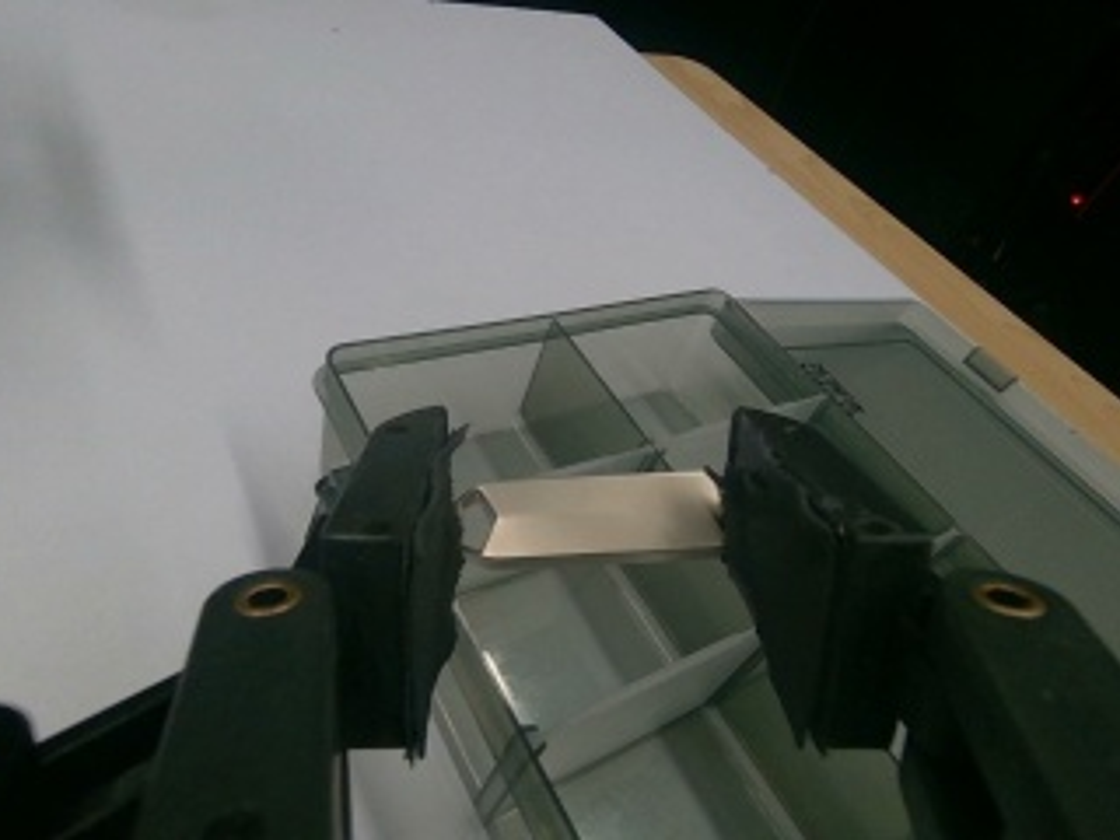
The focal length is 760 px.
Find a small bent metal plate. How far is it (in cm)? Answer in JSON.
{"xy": [642, 516], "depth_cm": 9.2}
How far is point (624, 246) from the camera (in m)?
0.326
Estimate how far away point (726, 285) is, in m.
0.325
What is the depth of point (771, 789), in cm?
17.2
